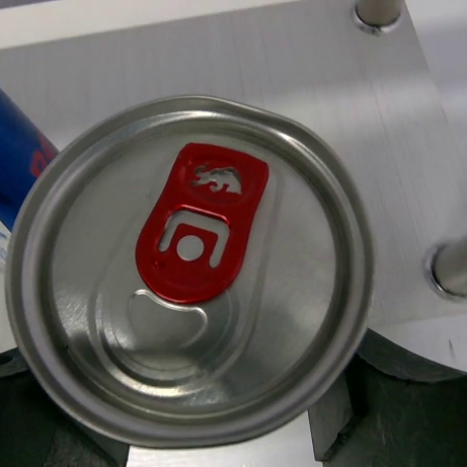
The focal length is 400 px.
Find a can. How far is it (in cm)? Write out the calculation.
Location: (190, 268)
Edges: (6, 271), (372, 271)
Span in pixels = 372 − 6 = 366 px
Physical span ≈ 7.1 cm
Distance from the camera = focal length × physical span ÷ span in pixels = 400 × 7.1 ÷ 366 = 7.8 cm
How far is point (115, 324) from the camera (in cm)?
7.6
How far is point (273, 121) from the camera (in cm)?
8.9
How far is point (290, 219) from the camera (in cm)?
8.4
